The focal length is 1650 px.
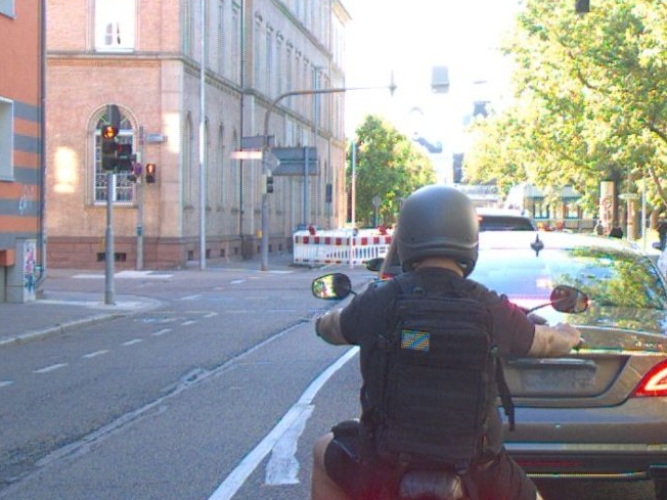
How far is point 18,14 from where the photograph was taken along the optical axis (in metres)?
30.3

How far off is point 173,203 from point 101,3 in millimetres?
6074

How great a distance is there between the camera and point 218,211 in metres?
55.9

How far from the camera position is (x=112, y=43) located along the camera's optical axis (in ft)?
163

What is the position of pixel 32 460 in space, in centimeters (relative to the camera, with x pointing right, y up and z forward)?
(-200, -134, 1135)

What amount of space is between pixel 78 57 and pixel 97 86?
0.95m

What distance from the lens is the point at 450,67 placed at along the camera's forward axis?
51.8m

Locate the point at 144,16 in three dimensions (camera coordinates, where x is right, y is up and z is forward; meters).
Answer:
(-5.46, 6.50, 48.97)

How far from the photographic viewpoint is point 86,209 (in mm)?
49175

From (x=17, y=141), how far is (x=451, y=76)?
77.2 ft

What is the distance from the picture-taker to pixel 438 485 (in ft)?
15.1

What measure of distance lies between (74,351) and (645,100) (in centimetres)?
5345

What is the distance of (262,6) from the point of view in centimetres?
6437

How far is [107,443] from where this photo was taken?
475 inches

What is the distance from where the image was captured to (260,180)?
210 ft

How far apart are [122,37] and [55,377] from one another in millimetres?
33282

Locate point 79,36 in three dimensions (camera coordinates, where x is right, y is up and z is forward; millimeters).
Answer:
(-7359, 5943, 49156)

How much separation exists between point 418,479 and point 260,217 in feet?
192
